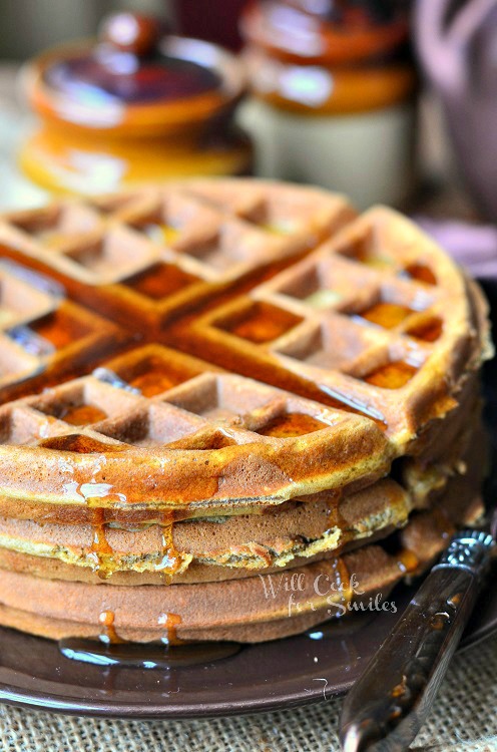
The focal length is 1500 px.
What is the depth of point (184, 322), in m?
0.514
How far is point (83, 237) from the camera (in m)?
0.546
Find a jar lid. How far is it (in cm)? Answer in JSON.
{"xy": [134, 79], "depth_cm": 62.7}
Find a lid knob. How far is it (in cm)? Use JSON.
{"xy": [132, 33], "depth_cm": 62.4}
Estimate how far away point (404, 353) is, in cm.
48.9
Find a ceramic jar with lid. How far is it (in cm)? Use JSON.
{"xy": [134, 109], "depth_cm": 61.4}
